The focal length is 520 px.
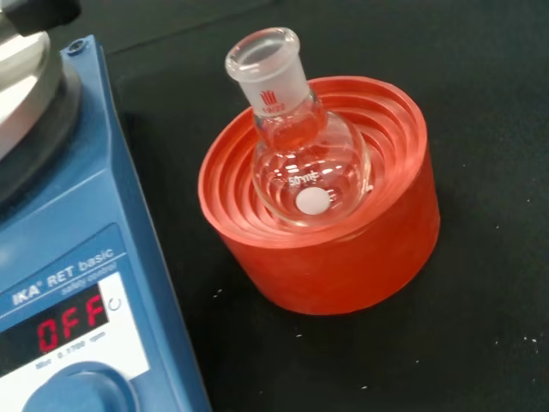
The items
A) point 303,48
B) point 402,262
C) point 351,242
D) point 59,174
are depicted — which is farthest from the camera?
point 303,48

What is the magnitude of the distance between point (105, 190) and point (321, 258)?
0.309 feet

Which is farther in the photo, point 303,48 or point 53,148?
point 303,48

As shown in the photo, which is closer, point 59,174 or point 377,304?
point 377,304

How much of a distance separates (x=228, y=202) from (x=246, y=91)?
51 millimetres

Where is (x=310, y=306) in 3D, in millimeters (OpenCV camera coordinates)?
(14, 41, 212)

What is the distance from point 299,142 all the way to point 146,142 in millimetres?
168

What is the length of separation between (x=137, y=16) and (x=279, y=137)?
32.0 centimetres

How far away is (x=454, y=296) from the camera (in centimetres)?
20.3

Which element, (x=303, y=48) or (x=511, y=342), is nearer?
(x=511, y=342)

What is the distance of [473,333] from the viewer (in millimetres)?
192

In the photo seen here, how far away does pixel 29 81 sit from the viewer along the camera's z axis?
0.233 metres

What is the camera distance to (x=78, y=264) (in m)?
0.202

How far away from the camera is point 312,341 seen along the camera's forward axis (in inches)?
8.30

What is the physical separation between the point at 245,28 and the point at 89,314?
0.260m

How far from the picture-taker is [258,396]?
20.4cm

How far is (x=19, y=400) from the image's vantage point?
185mm

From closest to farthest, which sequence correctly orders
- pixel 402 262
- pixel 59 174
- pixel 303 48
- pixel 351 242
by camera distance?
pixel 351 242, pixel 402 262, pixel 59 174, pixel 303 48

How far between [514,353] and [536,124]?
114 millimetres

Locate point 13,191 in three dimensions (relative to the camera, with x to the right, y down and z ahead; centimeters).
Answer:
(-11.4, -0.7, 22.8)

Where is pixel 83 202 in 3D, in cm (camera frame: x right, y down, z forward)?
(-7.8, -0.2, 21.3)

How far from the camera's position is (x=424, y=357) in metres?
0.192

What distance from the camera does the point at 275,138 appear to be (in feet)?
0.647
